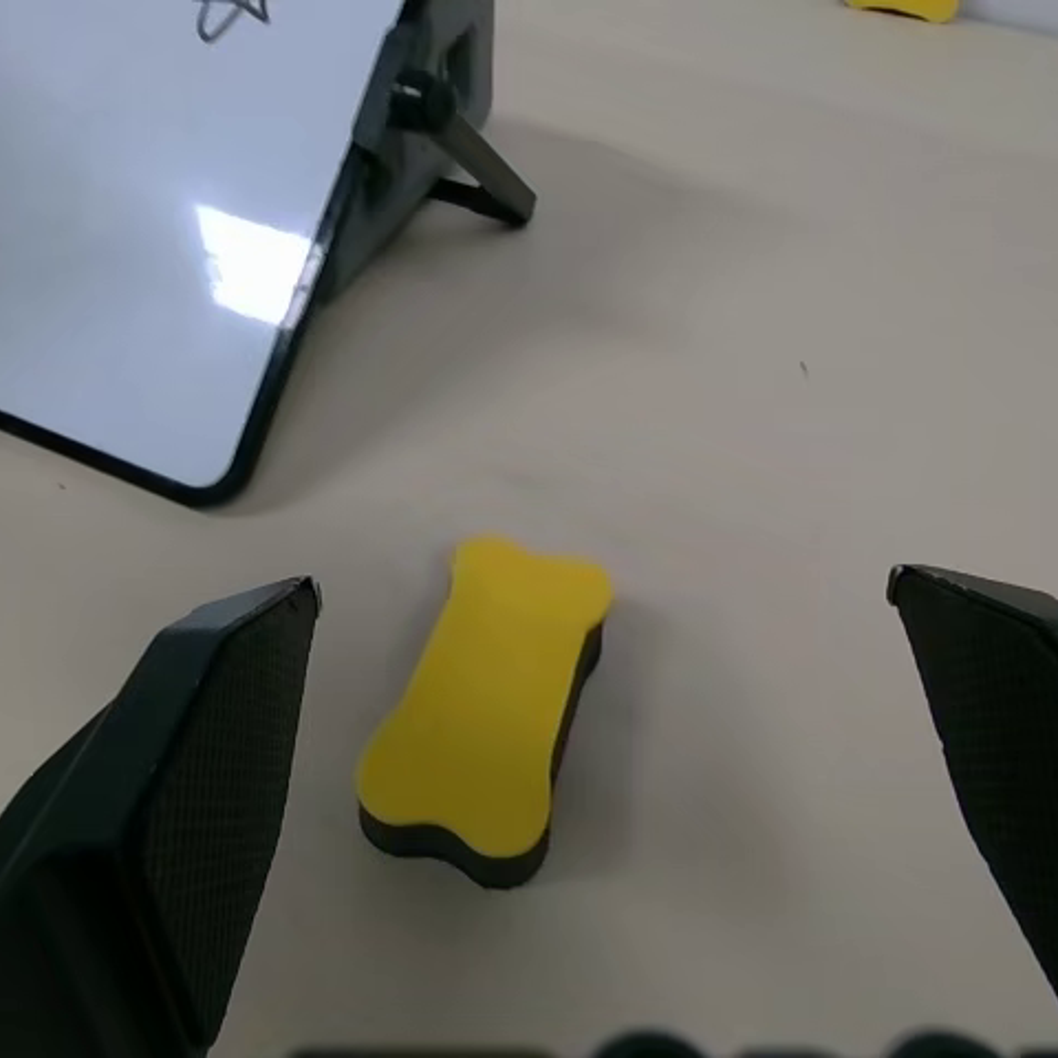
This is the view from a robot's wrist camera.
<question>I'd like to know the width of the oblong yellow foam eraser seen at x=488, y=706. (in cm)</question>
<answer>3.2 centimeters</answer>
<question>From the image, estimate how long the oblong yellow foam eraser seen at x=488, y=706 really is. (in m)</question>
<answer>Around 0.067 meters, longest side.</answer>
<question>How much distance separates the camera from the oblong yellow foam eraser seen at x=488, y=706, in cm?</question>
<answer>16.9 centimeters.</answer>
